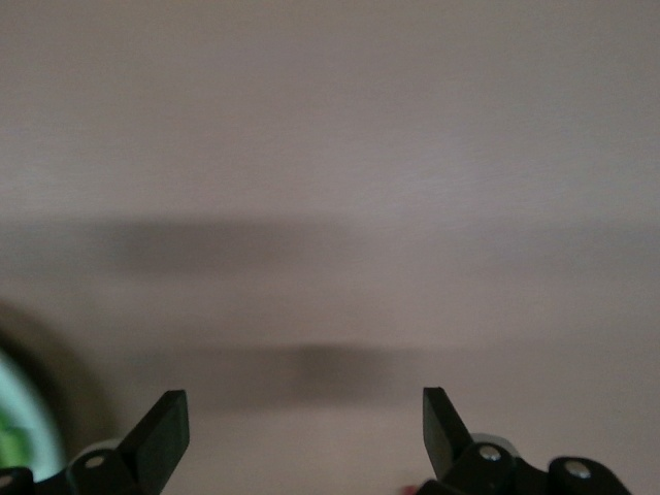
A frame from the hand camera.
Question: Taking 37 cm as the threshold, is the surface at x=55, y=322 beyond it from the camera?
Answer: no

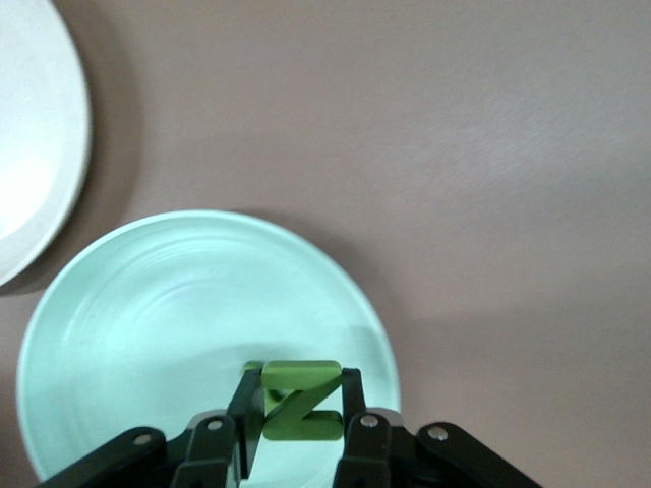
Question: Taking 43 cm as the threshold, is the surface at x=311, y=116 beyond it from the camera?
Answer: no

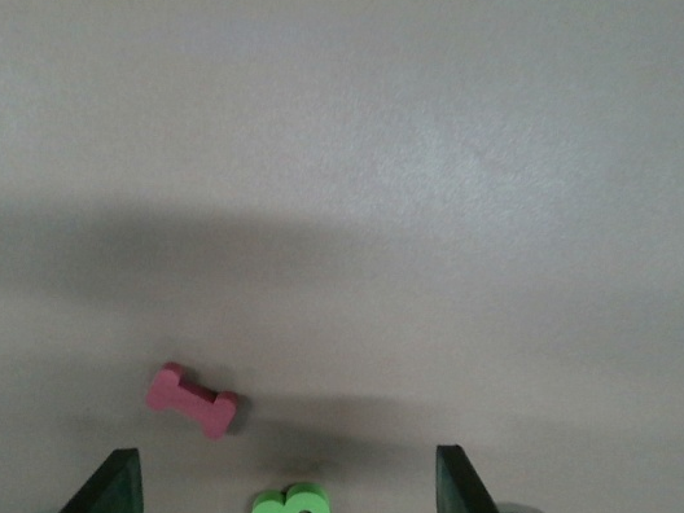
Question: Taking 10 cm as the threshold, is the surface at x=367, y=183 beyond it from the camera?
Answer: yes

